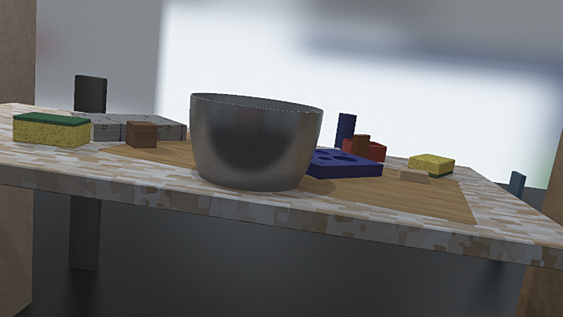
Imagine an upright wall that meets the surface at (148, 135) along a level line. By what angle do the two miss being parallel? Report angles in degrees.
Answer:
0
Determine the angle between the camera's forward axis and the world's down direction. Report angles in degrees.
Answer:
79
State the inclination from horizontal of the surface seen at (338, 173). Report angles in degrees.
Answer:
90
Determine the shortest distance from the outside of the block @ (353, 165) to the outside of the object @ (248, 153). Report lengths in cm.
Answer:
2.9
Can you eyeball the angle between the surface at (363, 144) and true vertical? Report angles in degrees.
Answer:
0
